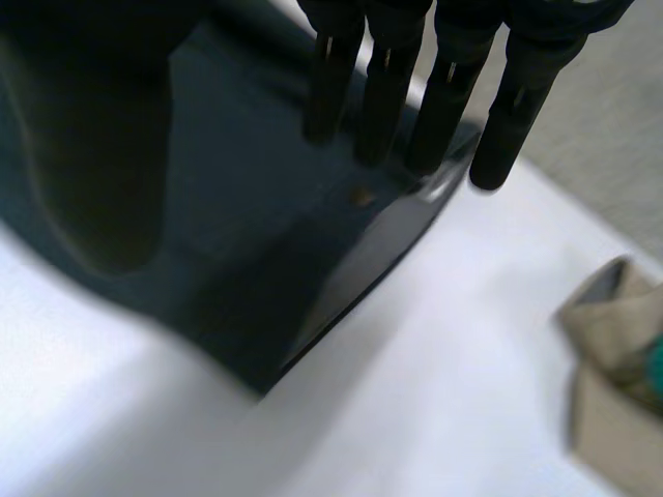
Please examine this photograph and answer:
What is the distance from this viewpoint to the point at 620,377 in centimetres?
28.4

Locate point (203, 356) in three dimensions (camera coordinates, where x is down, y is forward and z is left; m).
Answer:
(0.054, 0.196, 0.060)

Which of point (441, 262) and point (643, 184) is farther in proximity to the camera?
point (643, 184)

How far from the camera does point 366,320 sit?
25.5 centimetres

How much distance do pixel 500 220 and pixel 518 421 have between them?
0.772ft

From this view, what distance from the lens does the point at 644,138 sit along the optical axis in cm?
52.0

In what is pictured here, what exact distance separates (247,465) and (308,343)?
0.070 metres

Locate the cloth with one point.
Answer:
[239,207]

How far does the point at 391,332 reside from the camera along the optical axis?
0.846 feet

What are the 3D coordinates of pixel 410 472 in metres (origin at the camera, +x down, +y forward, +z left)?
(0.114, 0.202, -0.041)

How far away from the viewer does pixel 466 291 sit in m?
0.321

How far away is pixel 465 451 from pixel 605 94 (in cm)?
51.9

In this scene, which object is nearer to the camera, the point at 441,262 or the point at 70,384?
the point at 70,384

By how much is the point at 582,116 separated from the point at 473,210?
0.890ft

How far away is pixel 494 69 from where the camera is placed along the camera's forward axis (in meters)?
0.587

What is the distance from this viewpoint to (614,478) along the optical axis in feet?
0.793

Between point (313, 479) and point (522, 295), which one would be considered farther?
point (522, 295)

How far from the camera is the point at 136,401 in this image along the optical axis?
17.2 centimetres
